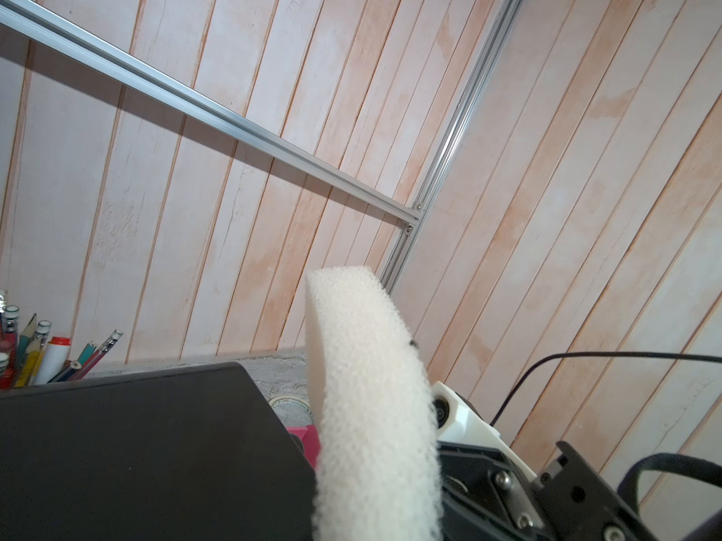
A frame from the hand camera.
Report the depth value at the point at (x=207, y=434). [millimetres] No need to be exact. Format: JSON

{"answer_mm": 198}

What's the camera depth reading for the point at (x=245, y=141)? [millimetres] No need to be exact. Format: JSON

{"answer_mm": 449}

Now determine: the point at (x=43, y=73) or the point at (x=268, y=327), which is farther from the camera? Format: JSON

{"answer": "point at (x=268, y=327)"}

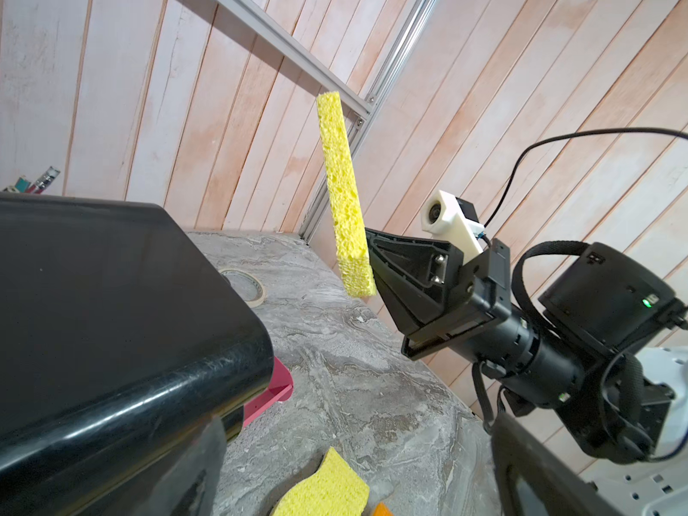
Report the depth value at the point at (x=285, y=60). [millimetres] No need to be exact. Format: JSON

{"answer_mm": 569}

What's the camera depth reading for the point at (x=653, y=203)? [millimetres] No need to be exact. Format: JSON

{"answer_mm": 508}

Now determine: the point at (x=24, y=24) or the point at (x=150, y=432), which is farther from the camera? Format: JSON

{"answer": "point at (x=24, y=24)"}

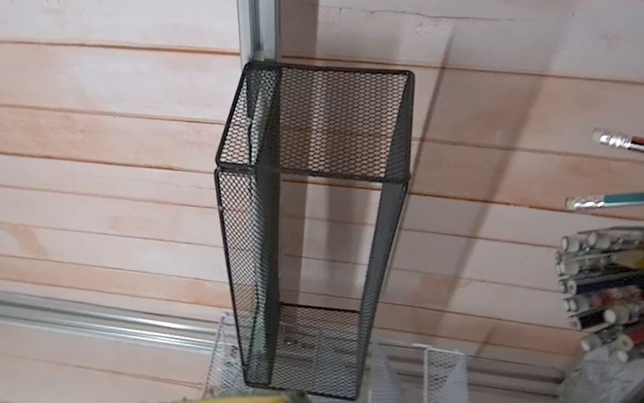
Report the depth value at the point at (x=267, y=31). [millimetres] No need to be exact. Format: JSON

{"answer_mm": 453}

What's the camera depth reading for the point at (x=481, y=383)? [millimetres] No need to be exact. Format: JSON

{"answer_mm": 800}

Now determine: the point at (x=533, y=84) or the point at (x=464, y=368), which is farther from the camera? Format: JSON

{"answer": "point at (x=464, y=368)"}

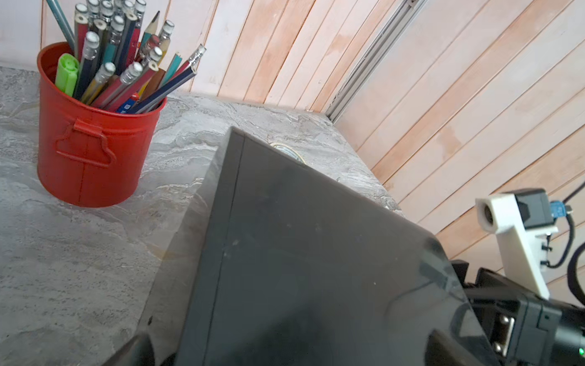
Report the depth value at the point at (x=320, y=310). [millimetres] No need to be exact. Format: JSON

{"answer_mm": 122}

What's the camera depth reading for the point at (x=249, y=238)? [millimetres] No need to be exact. Format: JSON

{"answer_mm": 125}

Now determine: the point at (x=577, y=55) or the point at (x=152, y=108), which is farther from the camera? Format: JSON

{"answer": "point at (x=577, y=55)"}

